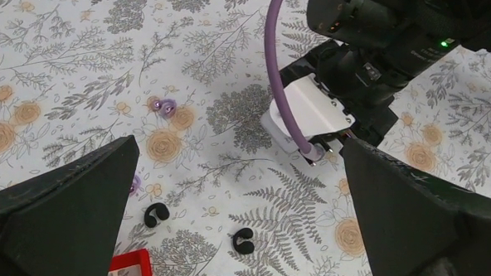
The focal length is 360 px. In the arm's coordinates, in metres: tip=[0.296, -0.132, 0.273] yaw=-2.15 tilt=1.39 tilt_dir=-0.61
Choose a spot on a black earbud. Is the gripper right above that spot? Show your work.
Black earbud: at (159, 209)
Where the gripper would land: (205, 240)
Error right in the image ≈ -0.050 m
Error up in the image ≈ 0.028 m
Image right, in the arm's axes = (cos(yaw), sin(yaw)) = (cos(-2.15), sin(-2.15)) = (-0.547, -0.837)
Image up, in the arm's axes = (-sin(yaw), cos(yaw)) = (0.837, -0.547)
Move = error right × image right + error up × image up = -0.050 × (-0.547, -0.837) + 0.028 × (0.837, -0.547) = (0.051, 0.027) m
Target = tip + move = (0.296, -0.132) + (0.051, 0.027) = (0.347, -0.105) m
Distance to move = √(0.051² + 0.027²) = 0.058 m
Lined up (within 0.02 m)? 0.058 ≥ 0.02, so no
